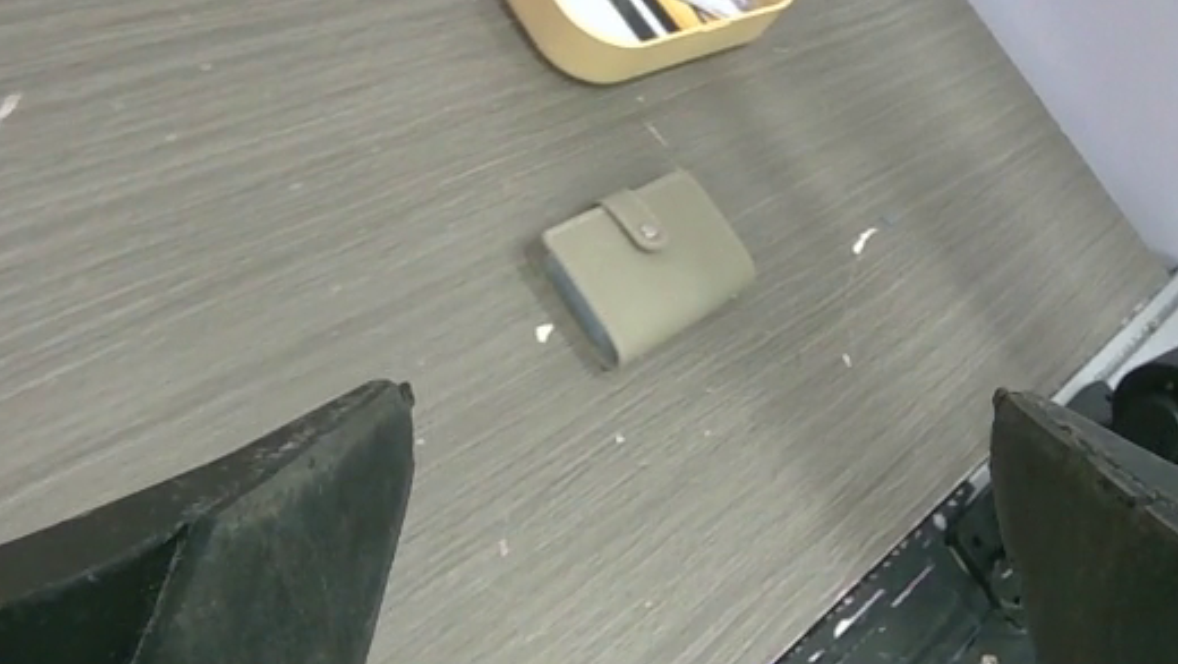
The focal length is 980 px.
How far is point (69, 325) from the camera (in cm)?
37.0
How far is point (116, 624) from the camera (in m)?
0.075
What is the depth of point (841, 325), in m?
0.574
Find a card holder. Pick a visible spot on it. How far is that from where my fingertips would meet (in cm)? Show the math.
Where the fingertips would meet: pixel (699, 405), depth ≈ 14.9 cm
Card holder: pixel (646, 259), depth ≈ 49.4 cm
Ahead = object depth − fingertip depth = 49.4 − 14.9 = 34.5 cm
Right of the fingertips ≈ -3.2 cm
Down from the fingertips ≈ -3.2 cm
Straight-line distance = √(ahead² + right² + down²) = √(34.5² + (-3.2)² + (-3.2)²) = 34.8 cm
